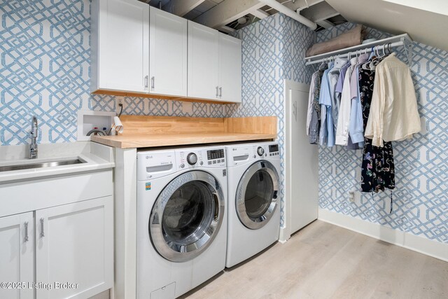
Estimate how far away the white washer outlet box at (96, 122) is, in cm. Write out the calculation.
Edge pixels: (77, 123), (113, 123)
Physical size ≈ 32.1 cm
Size in pixels = 113 - 77 = 36 px
Focal length ≈ 230 px
Distance from the camera = focal length · physical size / size in pixels = 230 · 32.1 / 36 = 205.1 cm
